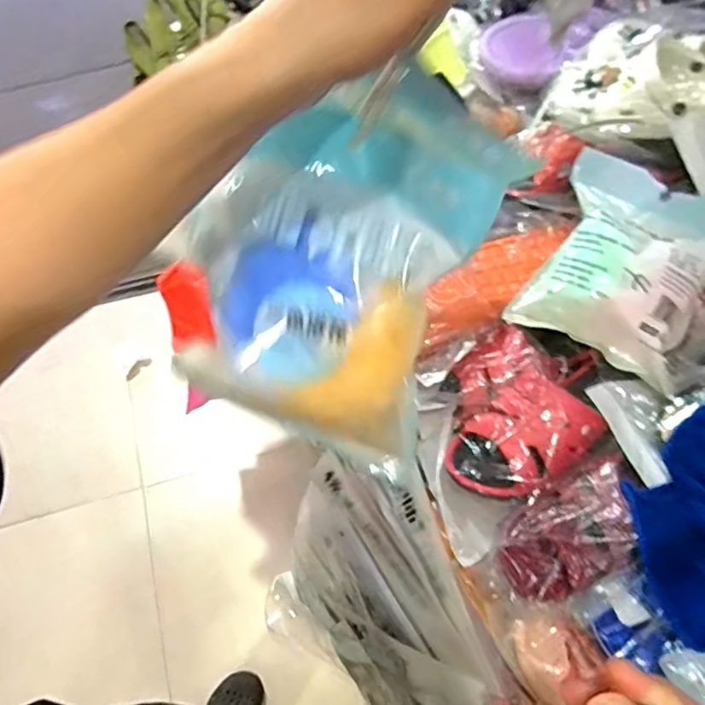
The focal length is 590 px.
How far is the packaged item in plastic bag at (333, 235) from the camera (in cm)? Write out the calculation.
Edges: (417, 62), (263, 415)
Actual size ≈ 23.6 cm
Size in the image = √((417 − 263)² + (415 − 62)²) = 385 px
Depth = focal length × actual size / size in the image = 590 × 23.6 / 385 = 36.2 cm
